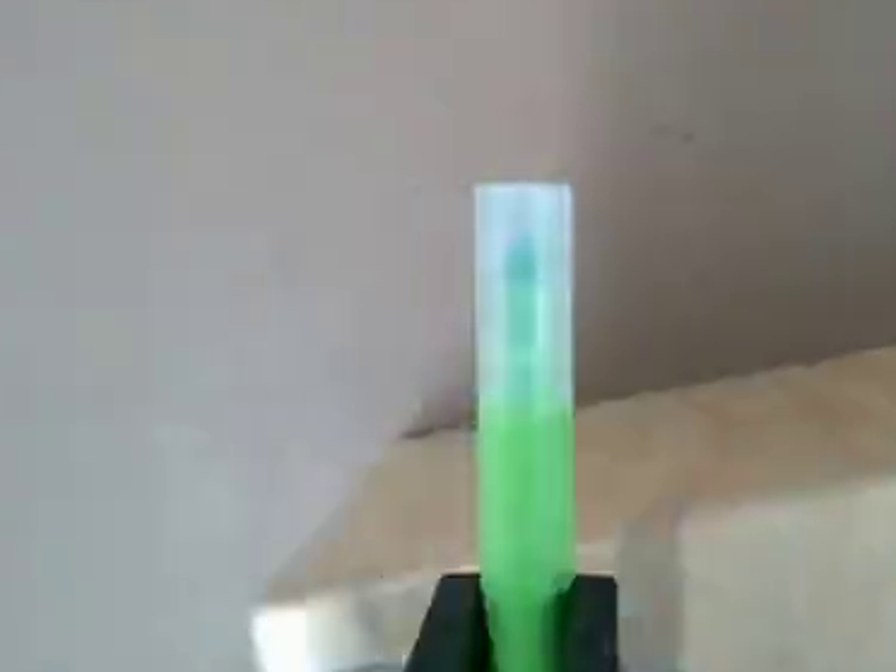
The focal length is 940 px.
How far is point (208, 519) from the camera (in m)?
0.43
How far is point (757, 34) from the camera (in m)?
0.43
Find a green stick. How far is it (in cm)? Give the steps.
Position in the image: (521, 432)
Edge pixels: (475, 534), (574, 534)
Size in pixels = 574 - 475 = 99 px
Real size: about 1.6 cm
Distance from the camera = focal length * real size / size in pixels = 940 * 1.6 / 99 = 15.2 cm
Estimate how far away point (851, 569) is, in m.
0.24
